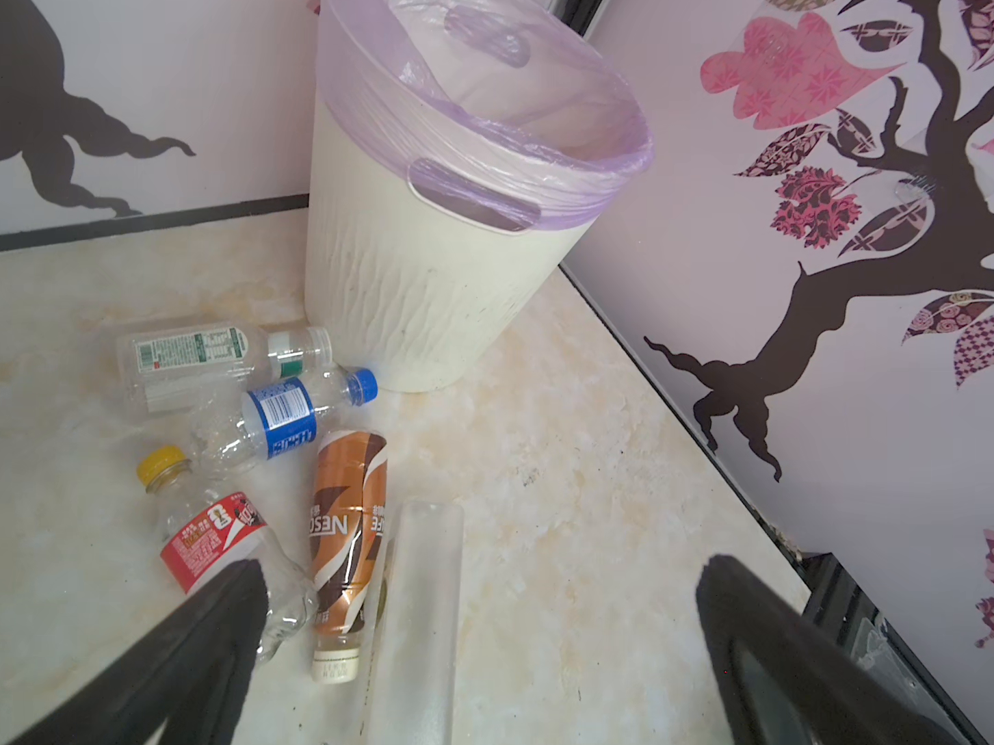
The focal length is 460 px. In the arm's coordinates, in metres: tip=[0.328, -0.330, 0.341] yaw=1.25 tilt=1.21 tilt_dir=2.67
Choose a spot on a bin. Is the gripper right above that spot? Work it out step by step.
Bin: pixel (482, 132)
Where the gripper would land: (304, 705)
Offset right in the picture ≈ 0.013 m
Offset up in the picture ≈ 0.218 m
Picture right, in the arm's axes = (cos(yaw), sin(yaw)) = (cos(1.25), sin(1.25)) = (0.315, 0.949)
Picture up, in the arm's axes = (-sin(yaw), cos(yaw)) = (-0.949, 0.315)
Move = offset right × picture right + offset up × picture up = 0.013 × (0.315, 0.949) + 0.218 × (-0.949, 0.315) = (-0.203, 0.081) m
Target = tip + move = (0.328, -0.330) + (-0.203, 0.081) = (0.125, -0.249) m
Distance to move = √((-0.203)² + 0.081²) = 0.219 m
Lined up (within 0.02 m)? 0.219 ≥ 0.02, so no
